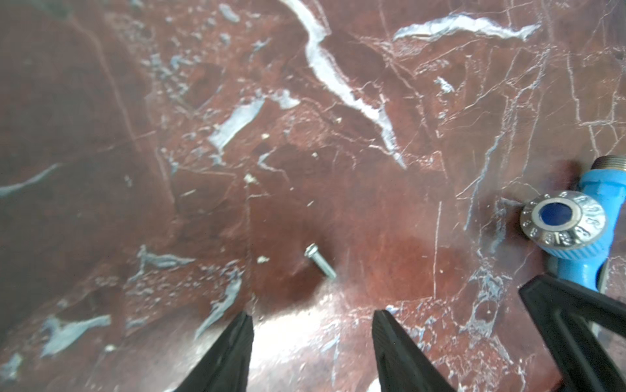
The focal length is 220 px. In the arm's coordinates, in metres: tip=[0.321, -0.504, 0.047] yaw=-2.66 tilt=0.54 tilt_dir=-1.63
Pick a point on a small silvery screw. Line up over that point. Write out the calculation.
Small silvery screw: at (311, 252)
Going straight down, the gripper lands at: (297, 292)
Error right in the picture ≈ 0.006 m
Error up in the picture ≈ 0.022 m
Picture right, in the arm's axes = (cos(yaw), sin(yaw)) = (cos(-2.66), sin(-2.66)) = (-0.886, -0.463)
Picture up, in the arm's axes = (-sin(yaw), cos(yaw)) = (0.463, -0.886)
Move = error right · picture right + error up · picture up = 0.006 · (-0.886, -0.463) + 0.022 · (0.463, -0.886) = (0.005, -0.022) m
New position = tip + move = (0.321, -0.504) + (0.005, -0.022) = (0.326, -0.526) m
Distance to move = √(0.005² + (-0.022)²) = 0.023 m
Lined up before moving (within 0.02 m)? 0.023 ≥ 0.02, so no
